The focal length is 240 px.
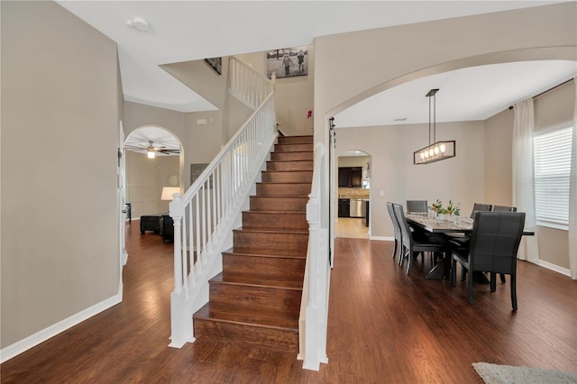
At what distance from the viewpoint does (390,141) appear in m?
6.03

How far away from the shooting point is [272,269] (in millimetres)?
2420

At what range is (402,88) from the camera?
3773 mm

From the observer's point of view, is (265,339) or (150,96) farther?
(150,96)

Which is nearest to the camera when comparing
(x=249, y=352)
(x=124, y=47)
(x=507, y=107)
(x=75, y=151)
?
(x=249, y=352)

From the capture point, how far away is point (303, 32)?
2.49 m

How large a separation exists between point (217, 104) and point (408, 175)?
474 cm

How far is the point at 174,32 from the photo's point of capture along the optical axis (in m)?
2.49

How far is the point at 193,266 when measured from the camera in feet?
7.26

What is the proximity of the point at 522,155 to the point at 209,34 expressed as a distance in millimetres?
5482

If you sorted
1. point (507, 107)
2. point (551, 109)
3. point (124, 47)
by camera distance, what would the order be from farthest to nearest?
point (507, 107), point (551, 109), point (124, 47)

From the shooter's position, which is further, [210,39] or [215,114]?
[215,114]

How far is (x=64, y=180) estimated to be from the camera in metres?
2.17

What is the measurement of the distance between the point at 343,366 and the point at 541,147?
5.07 metres

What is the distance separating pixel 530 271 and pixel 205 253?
4.93 metres

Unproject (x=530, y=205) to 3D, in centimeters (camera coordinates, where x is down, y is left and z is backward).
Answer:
(23, -427, -420)

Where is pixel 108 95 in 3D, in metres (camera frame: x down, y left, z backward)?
(-1.06, 1.97, -2.61)

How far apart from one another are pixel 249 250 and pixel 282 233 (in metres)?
0.41

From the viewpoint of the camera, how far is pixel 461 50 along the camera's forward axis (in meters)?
2.21

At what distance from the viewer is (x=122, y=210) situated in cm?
323

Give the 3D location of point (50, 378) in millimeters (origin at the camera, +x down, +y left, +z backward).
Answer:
(1239, 1587, -1587)

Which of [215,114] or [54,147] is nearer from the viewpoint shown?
[54,147]

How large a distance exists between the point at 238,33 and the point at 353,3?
46.7 inches
